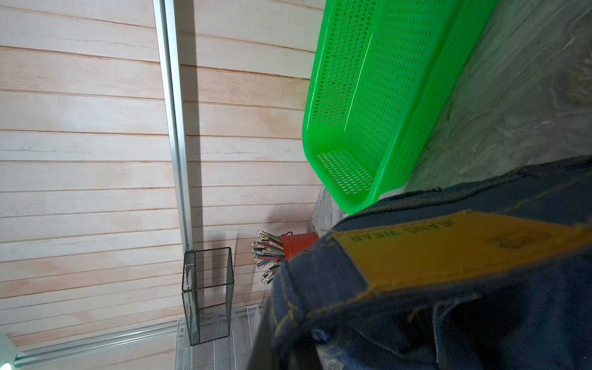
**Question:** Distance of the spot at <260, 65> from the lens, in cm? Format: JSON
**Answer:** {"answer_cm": 45.6}

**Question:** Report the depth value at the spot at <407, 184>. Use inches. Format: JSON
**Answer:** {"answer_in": 15.6}

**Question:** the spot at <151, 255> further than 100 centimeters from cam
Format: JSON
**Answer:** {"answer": false}

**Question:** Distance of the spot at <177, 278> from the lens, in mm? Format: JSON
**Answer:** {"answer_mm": 773}

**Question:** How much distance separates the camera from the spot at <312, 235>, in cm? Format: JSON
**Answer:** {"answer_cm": 69.7}

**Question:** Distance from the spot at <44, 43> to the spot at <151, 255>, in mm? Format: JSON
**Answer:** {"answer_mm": 538}

